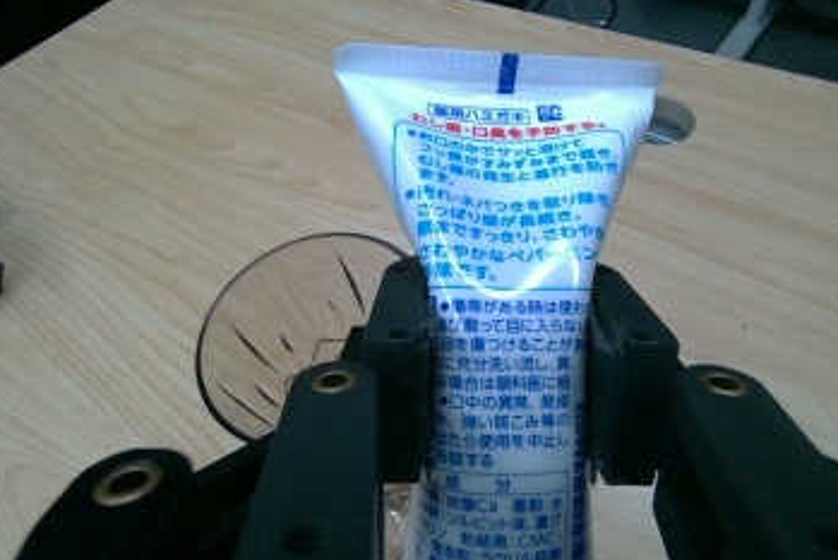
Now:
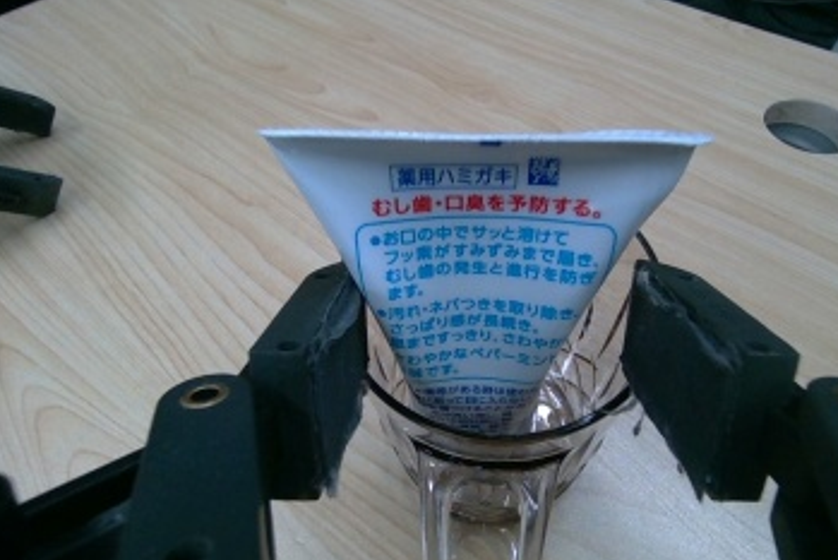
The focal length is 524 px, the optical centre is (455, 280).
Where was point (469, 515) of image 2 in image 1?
hidden
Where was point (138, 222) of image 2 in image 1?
[77, 292]
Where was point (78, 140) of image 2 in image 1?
[14, 223]
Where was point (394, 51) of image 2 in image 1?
[293, 98]
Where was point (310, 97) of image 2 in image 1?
[220, 153]
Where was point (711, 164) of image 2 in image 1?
hidden
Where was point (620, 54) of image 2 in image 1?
hidden
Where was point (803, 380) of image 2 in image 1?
hidden
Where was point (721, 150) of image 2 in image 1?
hidden
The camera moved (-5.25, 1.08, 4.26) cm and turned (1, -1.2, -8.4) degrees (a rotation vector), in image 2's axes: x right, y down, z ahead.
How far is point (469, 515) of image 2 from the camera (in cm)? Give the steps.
Match in image 1: hidden, so can't triangulate
Depth by eye ≈ 18.1 cm
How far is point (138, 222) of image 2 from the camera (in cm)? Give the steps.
Match in image 1: (77, 292)
Lens distortion: small
Without the rotation = (77, 292) rotated by (-1, 1.2, 8.4) degrees = (95, 247)
Disparity in x = 95 - 138 = -43 px
Pixels from centre = 95 - 455 = -360 px
Depth = (focal length * move right - pixels from centre * move ahead) / disparity = (524 * (-5.25) - (-360) * 4.26) / (-43) = (-2751 - (-1533.6)) / (-43) = -1217.4 / (-43) = 28.3 cm
